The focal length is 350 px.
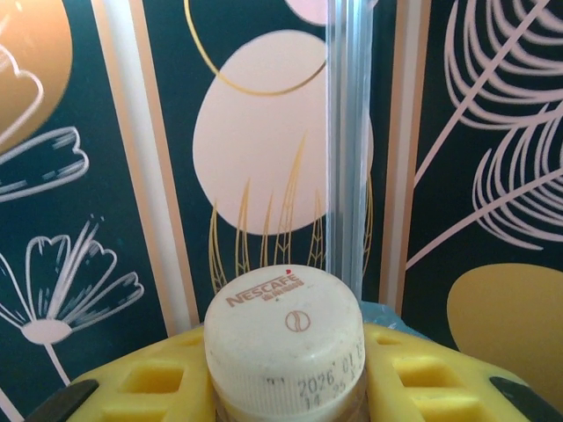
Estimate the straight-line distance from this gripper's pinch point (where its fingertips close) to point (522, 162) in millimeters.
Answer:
312

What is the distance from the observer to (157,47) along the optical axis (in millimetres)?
332

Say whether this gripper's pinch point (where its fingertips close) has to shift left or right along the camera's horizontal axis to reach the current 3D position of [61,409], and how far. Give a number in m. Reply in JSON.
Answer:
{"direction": "left", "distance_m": 0.038}

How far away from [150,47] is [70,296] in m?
0.267

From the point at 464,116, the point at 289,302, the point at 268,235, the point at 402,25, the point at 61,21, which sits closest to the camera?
the point at 289,302

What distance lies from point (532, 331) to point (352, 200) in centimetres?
25.1

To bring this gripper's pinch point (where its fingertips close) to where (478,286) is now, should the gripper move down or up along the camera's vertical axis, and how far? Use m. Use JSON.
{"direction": "down", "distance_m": 0.043}

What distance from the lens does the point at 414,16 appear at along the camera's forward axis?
35.7 centimetres

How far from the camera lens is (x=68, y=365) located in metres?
0.385

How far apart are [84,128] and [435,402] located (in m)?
0.356

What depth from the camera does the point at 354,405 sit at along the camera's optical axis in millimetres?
74

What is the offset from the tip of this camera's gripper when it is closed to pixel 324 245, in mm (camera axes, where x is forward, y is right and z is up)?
(440, 64, -13)

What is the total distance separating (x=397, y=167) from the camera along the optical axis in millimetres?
429

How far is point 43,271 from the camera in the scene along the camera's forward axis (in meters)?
0.342

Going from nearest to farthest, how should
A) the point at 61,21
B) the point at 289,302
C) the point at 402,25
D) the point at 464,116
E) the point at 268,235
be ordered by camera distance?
1. the point at 289,302
2. the point at 61,21
3. the point at 464,116
4. the point at 402,25
5. the point at 268,235

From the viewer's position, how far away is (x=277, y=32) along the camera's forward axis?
38.9 cm

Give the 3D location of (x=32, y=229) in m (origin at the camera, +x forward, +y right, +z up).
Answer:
(0.326, -0.235, -0.014)

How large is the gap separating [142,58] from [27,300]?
26.4 centimetres

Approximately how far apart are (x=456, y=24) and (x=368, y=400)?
361 millimetres

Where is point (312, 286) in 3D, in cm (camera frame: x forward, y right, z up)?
(8.1, 0.7, -1.7)

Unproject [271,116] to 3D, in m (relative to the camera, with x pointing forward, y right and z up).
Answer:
(0.419, -0.012, 0.118)

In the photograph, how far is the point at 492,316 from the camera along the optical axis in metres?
0.370

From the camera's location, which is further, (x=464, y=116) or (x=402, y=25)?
(x=402, y=25)

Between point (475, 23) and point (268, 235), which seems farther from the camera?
point (268, 235)

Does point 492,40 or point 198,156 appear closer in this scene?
point 492,40

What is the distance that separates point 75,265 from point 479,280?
1.403ft

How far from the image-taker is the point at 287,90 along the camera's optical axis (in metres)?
0.418
